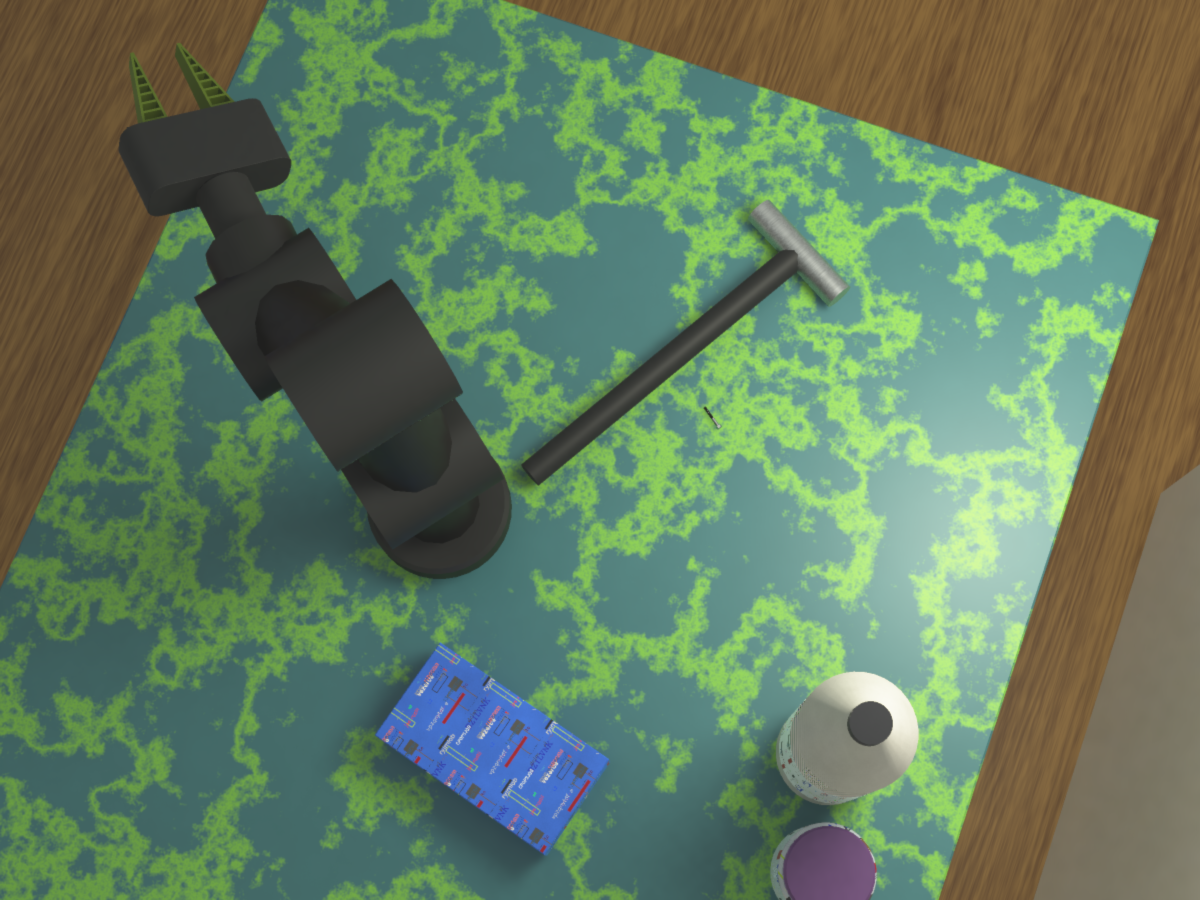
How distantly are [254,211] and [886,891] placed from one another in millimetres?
766

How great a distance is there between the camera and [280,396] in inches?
64.05

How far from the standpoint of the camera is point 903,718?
1.292m

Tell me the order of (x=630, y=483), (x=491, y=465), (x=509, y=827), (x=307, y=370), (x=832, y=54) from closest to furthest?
(x=307, y=370)
(x=491, y=465)
(x=509, y=827)
(x=630, y=483)
(x=832, y=54)

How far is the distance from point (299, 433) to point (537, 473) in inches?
8.75

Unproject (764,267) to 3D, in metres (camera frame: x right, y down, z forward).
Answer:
(0.149, -0.165, 1.620)

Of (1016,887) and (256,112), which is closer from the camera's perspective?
(256,112)

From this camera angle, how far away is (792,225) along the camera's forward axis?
1.631 m

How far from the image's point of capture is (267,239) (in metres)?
1.383

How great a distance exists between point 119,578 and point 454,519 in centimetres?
32.6

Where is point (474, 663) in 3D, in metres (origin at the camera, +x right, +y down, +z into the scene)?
(-0.110, 0.186, 1.566)

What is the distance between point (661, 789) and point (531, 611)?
19.1cm

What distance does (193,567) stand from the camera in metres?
1.592

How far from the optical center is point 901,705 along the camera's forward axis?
1.301 m

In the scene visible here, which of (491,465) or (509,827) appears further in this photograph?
(509,827)

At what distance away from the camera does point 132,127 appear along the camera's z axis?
55.64 inches

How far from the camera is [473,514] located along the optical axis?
1544 millimetres

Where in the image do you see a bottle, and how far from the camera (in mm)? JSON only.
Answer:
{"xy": [847, 739], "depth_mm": 1263}
